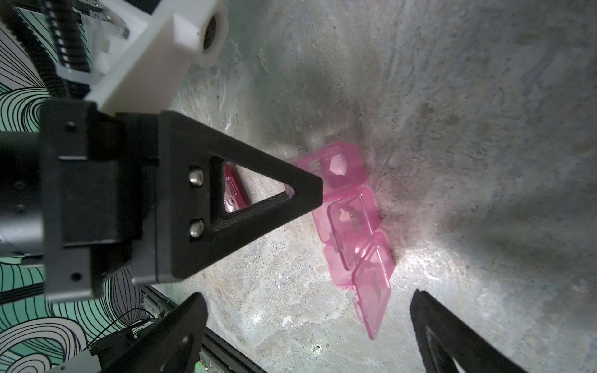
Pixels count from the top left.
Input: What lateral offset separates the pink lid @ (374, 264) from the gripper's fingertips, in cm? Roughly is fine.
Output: Right 4 centimetres.
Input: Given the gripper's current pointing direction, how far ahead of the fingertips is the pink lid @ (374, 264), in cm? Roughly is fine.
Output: 3 centimetres.
